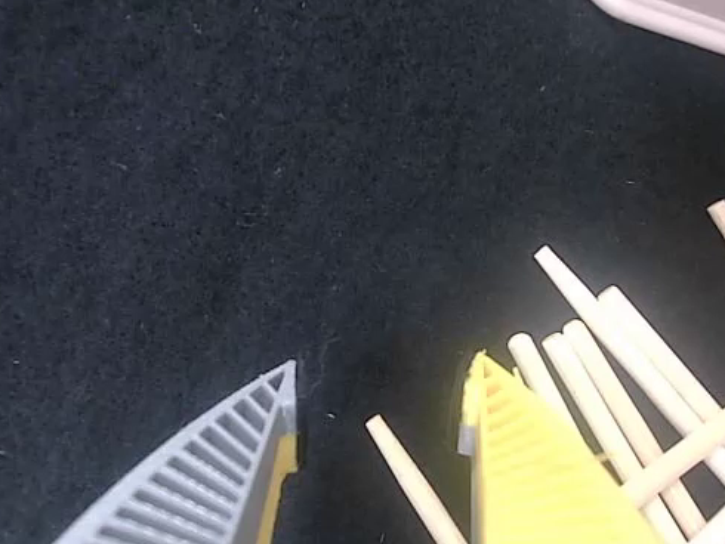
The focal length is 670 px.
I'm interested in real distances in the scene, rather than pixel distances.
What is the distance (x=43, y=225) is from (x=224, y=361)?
5.0cm

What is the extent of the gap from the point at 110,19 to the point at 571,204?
11.6 centimetres

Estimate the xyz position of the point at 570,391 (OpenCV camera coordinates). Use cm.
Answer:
(4.6, 2.7, 14.9)

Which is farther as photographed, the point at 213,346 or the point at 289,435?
the point at 213,346

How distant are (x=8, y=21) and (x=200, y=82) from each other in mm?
46

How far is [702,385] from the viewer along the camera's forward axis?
154mm

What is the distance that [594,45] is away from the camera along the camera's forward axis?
16.5 cm

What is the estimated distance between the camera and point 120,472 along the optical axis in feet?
0.475

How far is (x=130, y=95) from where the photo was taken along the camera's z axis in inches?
6.15

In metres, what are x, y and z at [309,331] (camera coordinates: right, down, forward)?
(-0.012, 0.013, 0.151)

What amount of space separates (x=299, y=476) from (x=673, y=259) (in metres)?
0.100

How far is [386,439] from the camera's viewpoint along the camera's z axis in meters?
0.148

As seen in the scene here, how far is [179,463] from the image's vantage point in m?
0.103

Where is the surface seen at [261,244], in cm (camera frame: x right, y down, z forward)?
(-2.3, -0.6, 15.3)

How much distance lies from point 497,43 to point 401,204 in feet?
0.152

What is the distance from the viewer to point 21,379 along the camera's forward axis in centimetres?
14.6

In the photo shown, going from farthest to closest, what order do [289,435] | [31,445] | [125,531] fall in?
[31,445], [289,435], [125,531]

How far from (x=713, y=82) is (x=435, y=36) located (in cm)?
6.9

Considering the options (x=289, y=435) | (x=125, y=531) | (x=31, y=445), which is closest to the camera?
(x=125, y=531)

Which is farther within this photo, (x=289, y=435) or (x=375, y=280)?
(x=375, y=280)

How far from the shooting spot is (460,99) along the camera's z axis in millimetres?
161

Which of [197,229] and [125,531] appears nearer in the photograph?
[125,531]

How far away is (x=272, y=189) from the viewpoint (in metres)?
0.155
